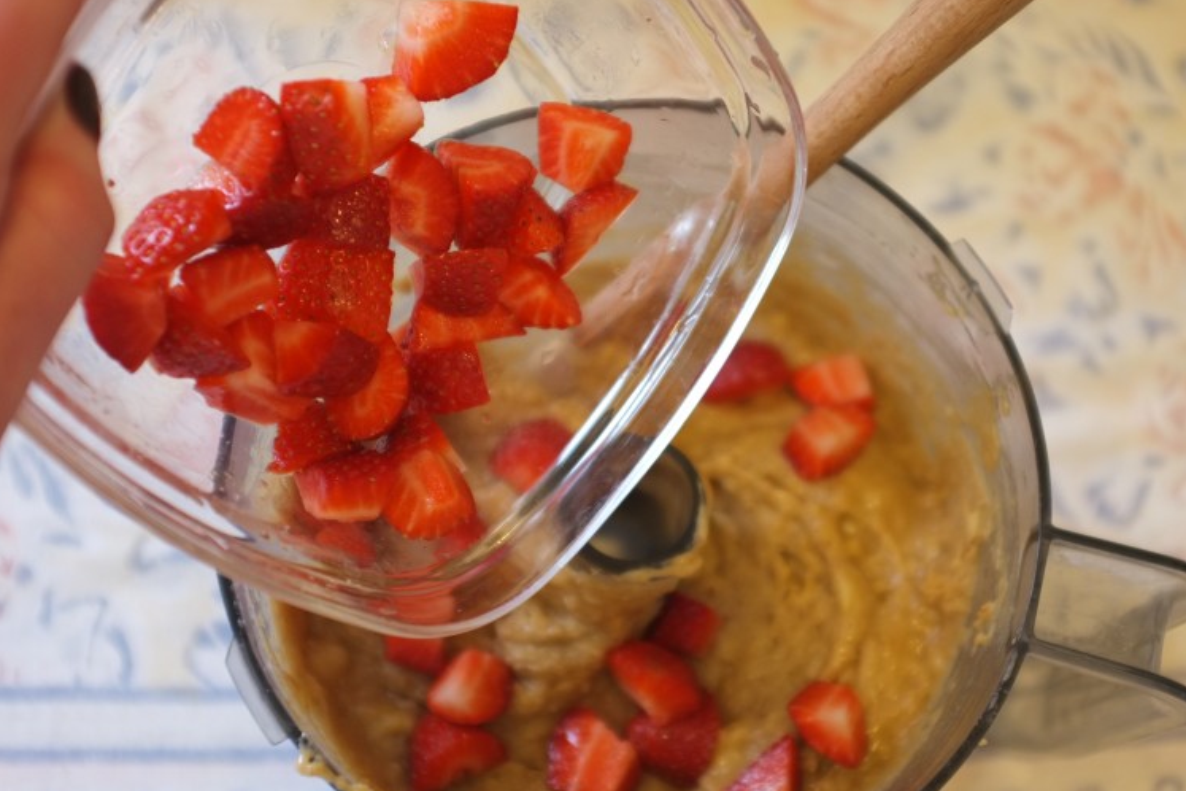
<question>The strawberry piece near (450, 43) or the spot at (583, 667): which one is nearer the camera?
[a] the spot at (583, 667)
[b] the strawberry piece near (450, 43)</question>
<answer>[b]</answer>
<question>So is the spot at (585, 196) further from the camera than 10 in, would you say?
[a] Yes
[b] No</question>
<answer>[a]</answer>
<question>what is distance of the spot at (824, 761) to the camera
[a] 39.3 in
[b] 24.8 in
[c] 15.7 in</question>
<answer>[c]</answer>
<question>Give the depth of the spot at (515, 381) relative to the camera.
[a] 24.4 in
[b] 14.9 in</question>
<answer>[b]</answer>
<question>How much distance lies between the strawberry piece near (450, 43) and the spot at (585, 196), point to point?
[a] 3.1 in
[b] 1.6 in</question>
<answer>[b]</answer>
<question>how far is the spot at (824, 761) from the spot at (515, 381) in real life
[a] 0.9 in
[b] 4.2 in
[c] 1.9 in
[d] 0.4 in</question>
<answer>[b]</answer>
